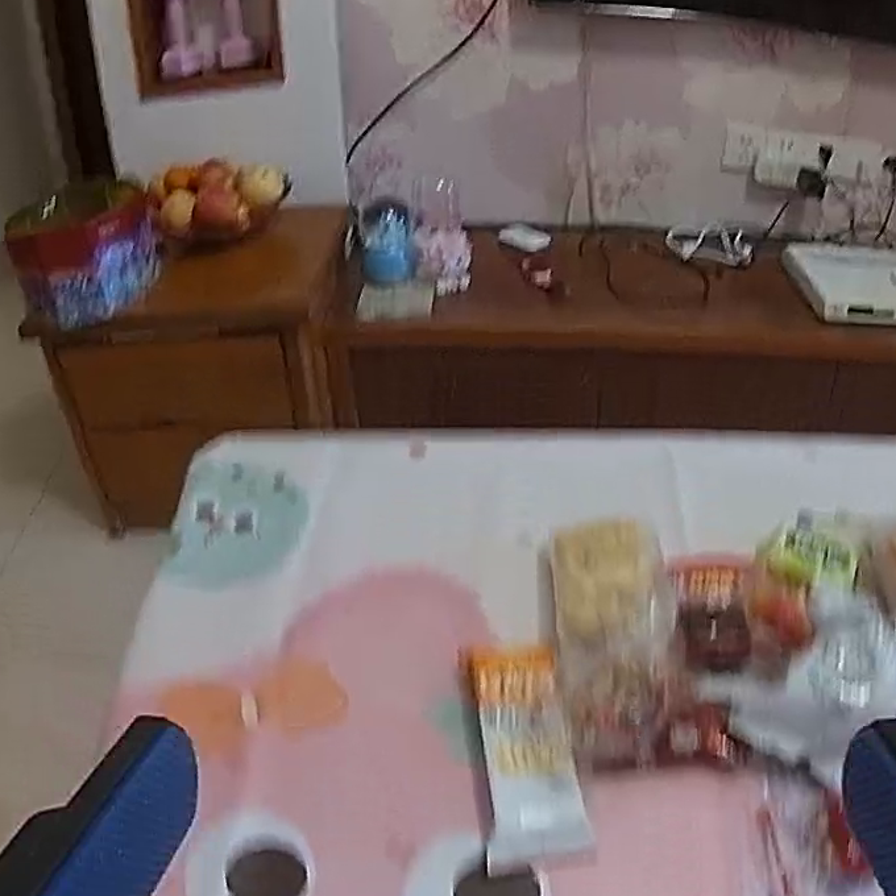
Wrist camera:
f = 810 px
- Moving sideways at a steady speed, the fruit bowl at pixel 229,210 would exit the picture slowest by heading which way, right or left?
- right
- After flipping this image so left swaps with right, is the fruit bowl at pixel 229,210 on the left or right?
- right
